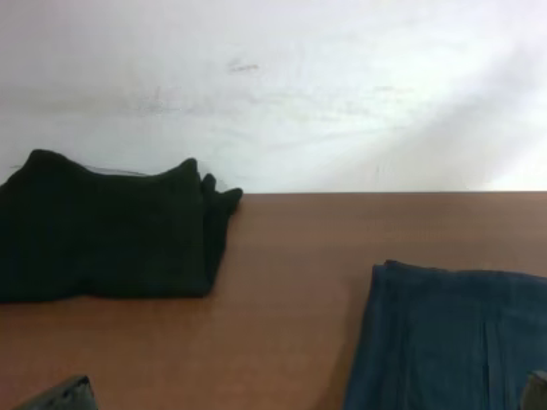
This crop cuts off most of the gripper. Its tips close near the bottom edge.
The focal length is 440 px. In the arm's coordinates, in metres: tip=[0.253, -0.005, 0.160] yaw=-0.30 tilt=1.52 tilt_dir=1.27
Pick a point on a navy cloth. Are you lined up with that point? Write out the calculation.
Navy cloth: at (469, 328)
Spot straight below the gripper: below the picture
Offset right in the picture ~ 0.141 m
Offset up in the picture ~ 0.228 m
Picture right, in the arm's axes = (cos(yaw), sin(yaw)) = (cos(-0.30), sin(-0.30)) = (0.955, -0.296)
Picture up, in the arm's axes = (-sin(yaw), cos(yaw)) = (0.296, 0.955)
Move = offset right * picture right + offset up * picture up = 0.141 * (0.955, -0.296) + 0.228 * (0.296, 0.955) = (0.202, 0.176) m
Goal = tip + move = (0.253, -0.005) + (0.202, 0.176) = (0.455, 0.171) m
Length of the move = sqrt(0.202**2 + 0.176**2) = 0.268 m
Lined up (within 0.02 m)? 0.268 >= 0.02, so no
